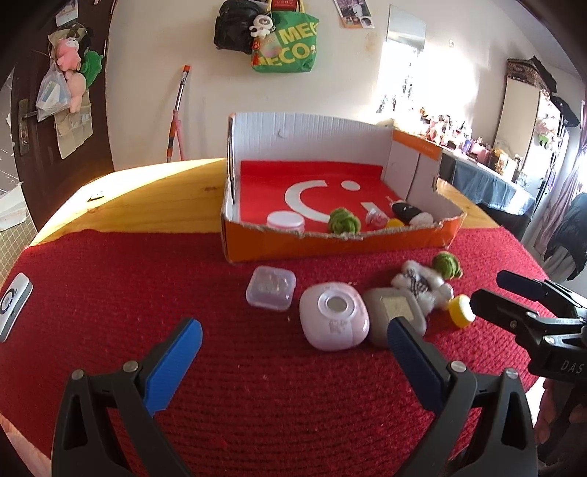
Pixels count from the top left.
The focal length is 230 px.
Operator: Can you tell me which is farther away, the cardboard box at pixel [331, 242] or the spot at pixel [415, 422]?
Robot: The cardboard box at pixel [331, 242] is further.
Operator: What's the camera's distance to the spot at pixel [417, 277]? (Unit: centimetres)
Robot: Somewhere near 18.4 centimetres.
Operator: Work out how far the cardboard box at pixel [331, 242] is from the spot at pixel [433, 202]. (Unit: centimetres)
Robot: ~20.2 centimetres
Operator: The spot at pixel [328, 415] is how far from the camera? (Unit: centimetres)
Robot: About 10.8 centimetres.
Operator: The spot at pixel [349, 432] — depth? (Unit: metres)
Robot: Estimated at 0.099 metres.
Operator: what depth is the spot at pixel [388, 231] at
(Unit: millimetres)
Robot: Its depth is about 177 millimetres.
